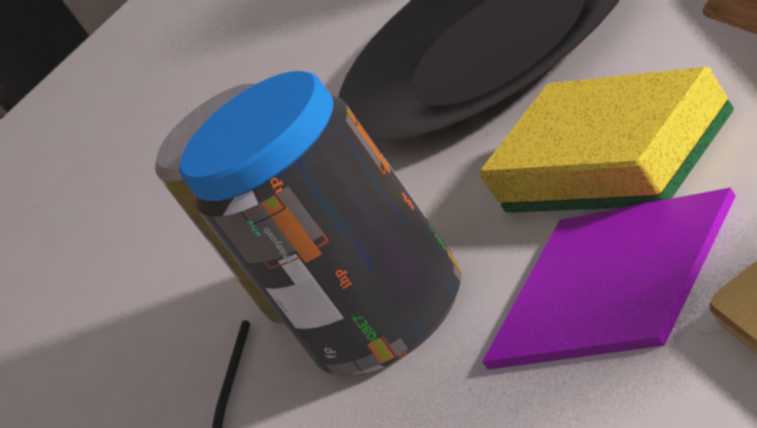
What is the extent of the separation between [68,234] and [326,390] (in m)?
0.391

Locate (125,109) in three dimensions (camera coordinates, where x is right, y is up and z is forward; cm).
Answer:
(-17.8, 7.4, 153.9)

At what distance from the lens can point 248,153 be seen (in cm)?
100.8

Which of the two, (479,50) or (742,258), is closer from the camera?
(742,258)

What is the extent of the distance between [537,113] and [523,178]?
4.9 centimetres

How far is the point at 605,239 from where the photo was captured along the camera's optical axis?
1.029 metres

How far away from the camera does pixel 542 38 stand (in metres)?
1.240

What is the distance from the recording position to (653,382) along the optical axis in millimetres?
928

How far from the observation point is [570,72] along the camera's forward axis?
3.926 ft

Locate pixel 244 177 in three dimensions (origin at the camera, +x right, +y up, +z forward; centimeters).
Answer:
(-6.2, 1.7, 100.6)

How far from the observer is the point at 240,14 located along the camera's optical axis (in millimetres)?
1558

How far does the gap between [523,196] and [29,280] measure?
0.425 m

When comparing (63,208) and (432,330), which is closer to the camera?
(432,330)

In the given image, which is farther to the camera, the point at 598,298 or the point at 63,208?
the point at 63,208

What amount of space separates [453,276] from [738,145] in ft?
0.496

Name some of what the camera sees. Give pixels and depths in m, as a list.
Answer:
- jar (320, 224): 1.017 m
- sponge (608, 141): 1.052 m

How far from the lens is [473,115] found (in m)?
1.223

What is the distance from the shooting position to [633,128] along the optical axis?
1.048 m
